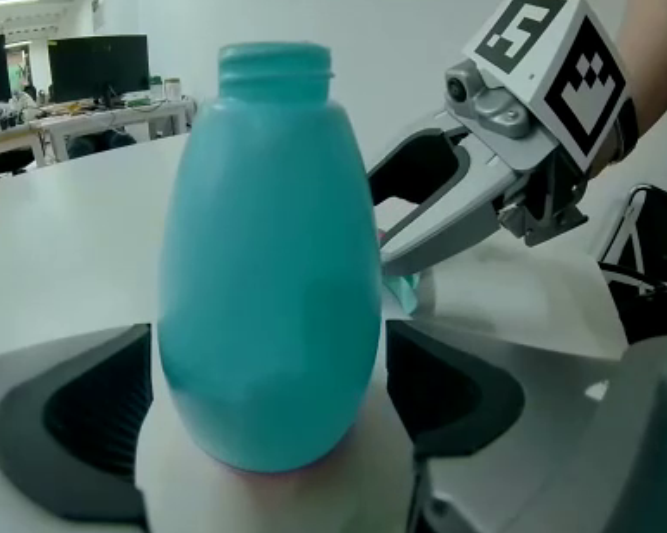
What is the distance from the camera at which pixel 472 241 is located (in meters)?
0.154

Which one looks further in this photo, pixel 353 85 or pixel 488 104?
pixel 353 85

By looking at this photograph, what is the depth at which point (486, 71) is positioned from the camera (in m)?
0.121

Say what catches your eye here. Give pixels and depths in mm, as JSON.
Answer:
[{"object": "teal spray bottle", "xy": [270, 300], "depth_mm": 53}]

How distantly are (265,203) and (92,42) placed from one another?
181.5 cm

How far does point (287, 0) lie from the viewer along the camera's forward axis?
0.781 m

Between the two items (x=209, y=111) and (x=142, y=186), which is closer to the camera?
(x=209, y=111)

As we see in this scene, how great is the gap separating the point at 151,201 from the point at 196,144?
292 mm

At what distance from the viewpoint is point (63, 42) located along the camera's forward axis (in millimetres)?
547

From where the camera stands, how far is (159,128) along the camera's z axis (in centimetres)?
144.8

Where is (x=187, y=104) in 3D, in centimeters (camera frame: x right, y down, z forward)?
(-94.5, -104.7, 131.4)

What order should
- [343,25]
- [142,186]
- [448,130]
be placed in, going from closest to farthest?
[448,130] < [142,186] < [343,25]

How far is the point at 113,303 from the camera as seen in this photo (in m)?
0.148

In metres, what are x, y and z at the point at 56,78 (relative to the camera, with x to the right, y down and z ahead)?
(-1.418, -0.902, 0.629)

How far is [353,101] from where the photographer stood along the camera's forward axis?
3.148 ft

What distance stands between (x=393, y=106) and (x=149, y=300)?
41.39 inches

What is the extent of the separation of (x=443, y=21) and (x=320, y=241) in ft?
3.540

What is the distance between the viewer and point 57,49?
547 millimetres
